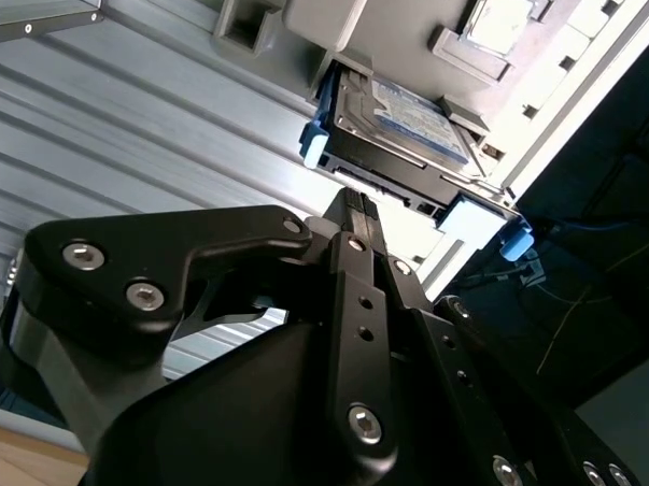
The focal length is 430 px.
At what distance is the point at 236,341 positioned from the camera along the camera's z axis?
486 mm

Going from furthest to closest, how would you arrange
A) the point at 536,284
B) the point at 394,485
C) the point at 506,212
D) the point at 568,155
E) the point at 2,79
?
the point at 536,284 > the point at 568,155 > the point at 2,79 > the point at 506,212 > the point at 394,485

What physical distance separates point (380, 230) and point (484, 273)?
1.356 m

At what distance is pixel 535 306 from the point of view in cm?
145.0

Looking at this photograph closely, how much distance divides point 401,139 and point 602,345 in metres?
1.679

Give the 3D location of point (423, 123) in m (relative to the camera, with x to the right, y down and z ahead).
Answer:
(0.059, -0.071, 0.253)

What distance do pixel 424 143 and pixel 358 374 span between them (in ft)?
0.556

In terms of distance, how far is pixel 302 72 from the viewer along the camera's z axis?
0.318 metres

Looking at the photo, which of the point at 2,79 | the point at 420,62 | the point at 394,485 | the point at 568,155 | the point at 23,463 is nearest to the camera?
the point at 394,485

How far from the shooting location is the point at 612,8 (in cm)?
28.8

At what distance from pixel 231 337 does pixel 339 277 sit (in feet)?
1.345

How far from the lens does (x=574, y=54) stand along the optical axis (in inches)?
11.98

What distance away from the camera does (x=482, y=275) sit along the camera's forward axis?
140.2cm

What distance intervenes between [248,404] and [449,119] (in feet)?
0.891

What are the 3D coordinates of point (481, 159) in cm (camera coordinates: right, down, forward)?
(9.1, -4.8, 24.6)

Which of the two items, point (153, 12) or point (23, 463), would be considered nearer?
point (153, 12)

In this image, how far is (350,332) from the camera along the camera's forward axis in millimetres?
83

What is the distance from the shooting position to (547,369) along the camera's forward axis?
1.611 meters

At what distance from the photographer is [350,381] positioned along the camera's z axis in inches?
2.80

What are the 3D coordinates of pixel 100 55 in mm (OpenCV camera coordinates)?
(-171, -144, 325)

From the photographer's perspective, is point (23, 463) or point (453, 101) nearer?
point (453, 101)

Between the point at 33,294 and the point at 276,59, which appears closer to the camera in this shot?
the point at 33,294

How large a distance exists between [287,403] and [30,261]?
0.048m
